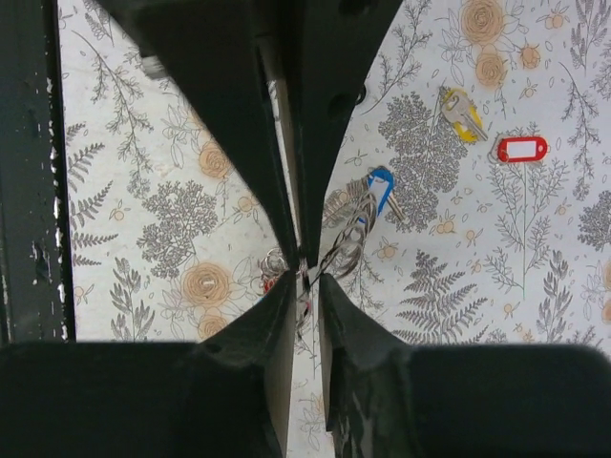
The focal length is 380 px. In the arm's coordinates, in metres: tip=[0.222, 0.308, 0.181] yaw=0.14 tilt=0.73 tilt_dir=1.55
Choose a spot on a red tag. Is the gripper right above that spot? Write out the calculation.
Red tag: at (520, 148)
Spot straight below the gripper: (279, 223)
Error right in the image ≈ 0.217 m
Error up in the image ≈ 0.066 m
Image right, in the arm's axes = (cos(yaw), sin(yaw)) = (cos(0.14), sin(0.14)) = (0.990, 0.140)
Image up, in the arm's axes = (-sin(yaw), cos(yaw)) = (-0.140, 0.990)
Move = error right × image right + error up × image up = 0.217 × (0.990, 0.140) + 0.066 × (-0.140, 0.990) = (0.206, 0.096) m
Target = tip + move = (0.222, 0.308) + (0.206, 0.096) = (0.428, 0.404) m
Distance to move = √(0.206² + 0.096²) = 0.227 m
Lined up (within 0.02 m)? 0.227 ≥ 0.02, so no
